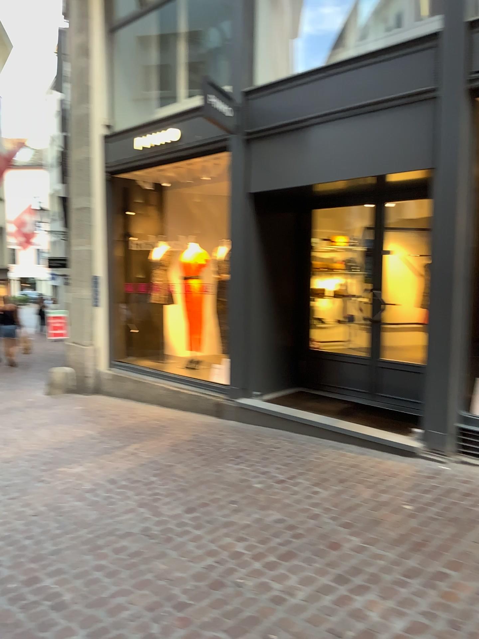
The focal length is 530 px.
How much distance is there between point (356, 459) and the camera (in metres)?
4.20

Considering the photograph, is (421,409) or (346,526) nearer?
(346,526)

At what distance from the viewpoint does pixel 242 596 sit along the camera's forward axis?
2.44 metres

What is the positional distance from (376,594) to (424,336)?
2.24m

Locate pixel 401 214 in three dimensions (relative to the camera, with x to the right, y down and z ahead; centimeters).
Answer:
(133, -80, 433)

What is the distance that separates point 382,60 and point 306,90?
30.1 inches

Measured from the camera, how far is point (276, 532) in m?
3.05

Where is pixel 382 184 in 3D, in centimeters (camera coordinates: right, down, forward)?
(121, -108, 448)

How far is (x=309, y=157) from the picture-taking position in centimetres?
497

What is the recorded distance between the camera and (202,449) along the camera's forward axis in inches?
183

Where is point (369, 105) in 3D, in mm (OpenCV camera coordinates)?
(1103, -1751, 4484)

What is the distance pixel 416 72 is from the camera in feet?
13.6

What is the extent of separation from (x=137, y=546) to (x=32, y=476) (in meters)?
1.58

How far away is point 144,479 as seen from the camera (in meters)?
3.99

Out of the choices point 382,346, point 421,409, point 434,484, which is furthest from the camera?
point 382,346

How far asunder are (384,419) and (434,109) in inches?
103

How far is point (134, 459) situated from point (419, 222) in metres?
3.02

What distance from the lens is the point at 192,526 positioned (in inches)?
125

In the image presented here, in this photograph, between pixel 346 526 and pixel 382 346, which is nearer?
pixel 346 526

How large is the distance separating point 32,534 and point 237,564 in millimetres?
1293

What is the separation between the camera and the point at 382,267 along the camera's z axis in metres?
4.53

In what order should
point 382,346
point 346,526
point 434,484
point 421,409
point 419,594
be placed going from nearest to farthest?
point 419,594 → point 346,526 → point 434,484 → point 421,409 → point 382,346

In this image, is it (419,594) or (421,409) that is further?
(421,409)
